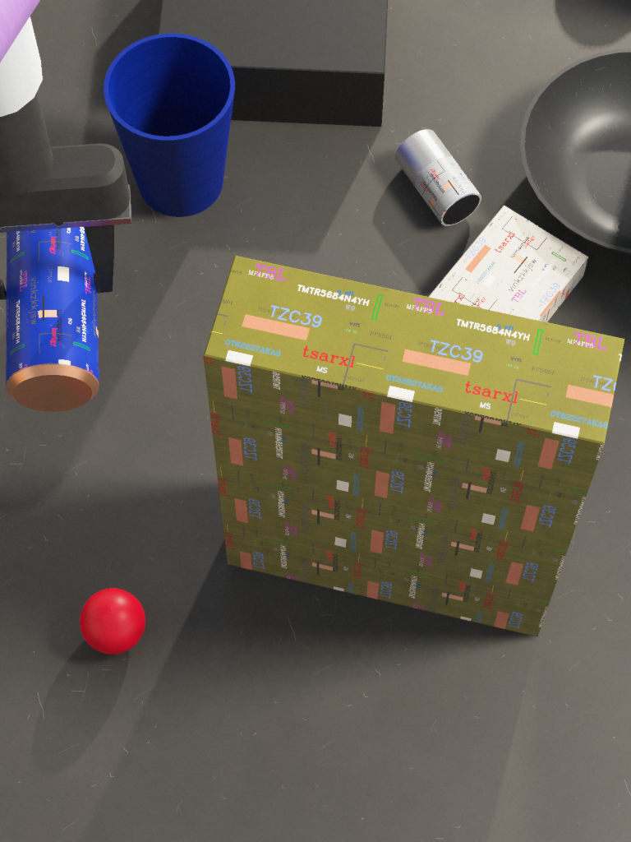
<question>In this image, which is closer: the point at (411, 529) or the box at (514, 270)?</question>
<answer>point at (411, 529)</answer>
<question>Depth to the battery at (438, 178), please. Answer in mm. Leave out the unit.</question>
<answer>1208</answer>
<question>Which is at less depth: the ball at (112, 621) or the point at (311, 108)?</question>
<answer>ball at (112, 621)</answer>
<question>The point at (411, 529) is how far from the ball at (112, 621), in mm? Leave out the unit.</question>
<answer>196</answer>
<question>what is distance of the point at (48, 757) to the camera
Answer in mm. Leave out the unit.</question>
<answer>1062</answer>
